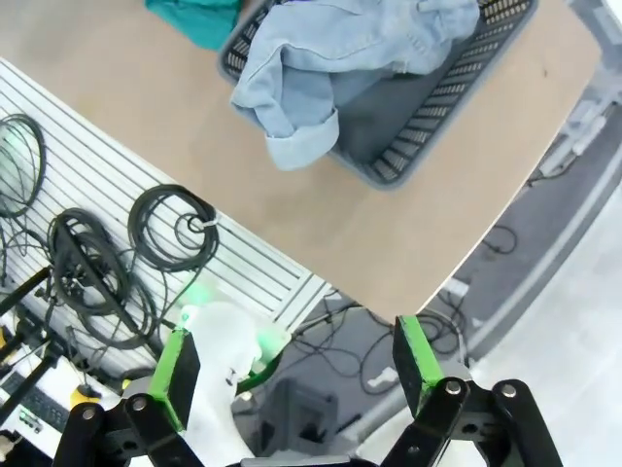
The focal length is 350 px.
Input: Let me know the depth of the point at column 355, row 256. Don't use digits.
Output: Fifty centimetres
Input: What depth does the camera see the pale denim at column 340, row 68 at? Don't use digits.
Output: Twenty-eight centimetres
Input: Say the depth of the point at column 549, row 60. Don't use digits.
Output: Thirty-nine centimetres
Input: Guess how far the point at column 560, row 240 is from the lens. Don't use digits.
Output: One hundred thirty-five centimetres
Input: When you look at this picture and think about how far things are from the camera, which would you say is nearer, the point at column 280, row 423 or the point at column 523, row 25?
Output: The point at column 523, row 25
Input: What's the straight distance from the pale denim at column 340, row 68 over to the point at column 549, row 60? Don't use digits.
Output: Thirty-seven centimetres
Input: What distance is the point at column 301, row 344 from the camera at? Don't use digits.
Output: One hundred sixty centimetres
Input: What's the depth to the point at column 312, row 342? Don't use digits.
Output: One hundred fifty-nine centimetres
